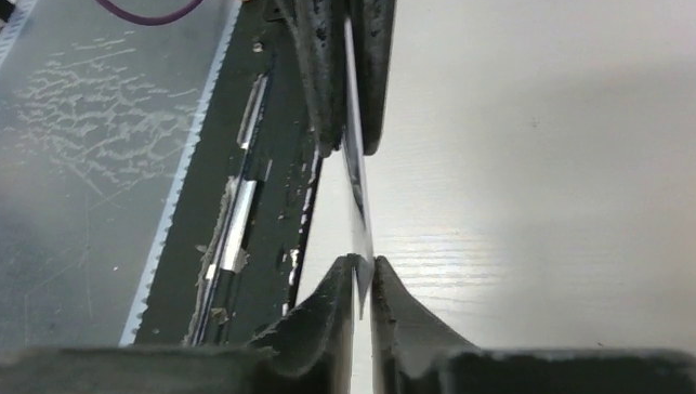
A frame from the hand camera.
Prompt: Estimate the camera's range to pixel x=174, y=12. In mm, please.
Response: 496 millimetres

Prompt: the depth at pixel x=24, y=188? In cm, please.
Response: 45.3 centimetres

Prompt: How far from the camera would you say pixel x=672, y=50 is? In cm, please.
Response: 27.4 centimetres

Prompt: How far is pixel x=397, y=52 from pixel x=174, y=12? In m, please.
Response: 0.270 metres

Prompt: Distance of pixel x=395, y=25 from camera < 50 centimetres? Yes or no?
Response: yes

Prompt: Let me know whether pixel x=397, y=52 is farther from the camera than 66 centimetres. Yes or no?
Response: no

